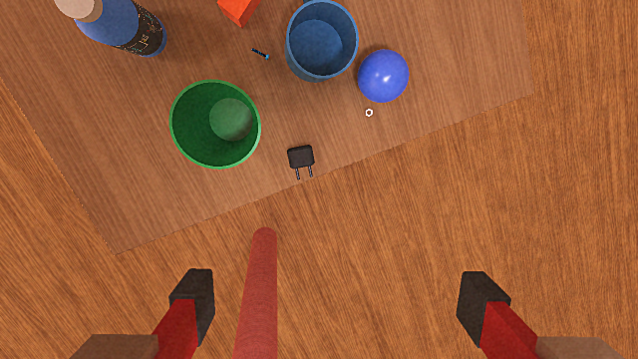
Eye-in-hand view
Which one is more distant from the lens: the ball at (383, 76) or the charger at (301, 159)? Answer in a sentence.
Answer:
Seen from the camera, of the ball at (383, 76) and the charger at (301, 159) the further one is the charger.
Can you measure the bottle at (118, 24) to the cup at (214, 124)? [m] Reply in plain English.
Answer:
Straight-line distance, the bottle at (118, 24) to the cup at (214, 124): 0.154 m.
Is the camera closer to the bolt at (261, 54) than to the bottle at (118, 24)? Answer yes or no.
Answer:
No.
How far away does the mug at (320, 40) sit from the point where this was shot? [m] Answer in a sentence.
Answer:
The mug at (320, 40) is at a depth of 0.403 m.
What's the camera depth reading for the cup at (214, 124)? [m] Answer in a sentence.
Answer:
The cup at (214, 124) sits 0.411 m from the camera.
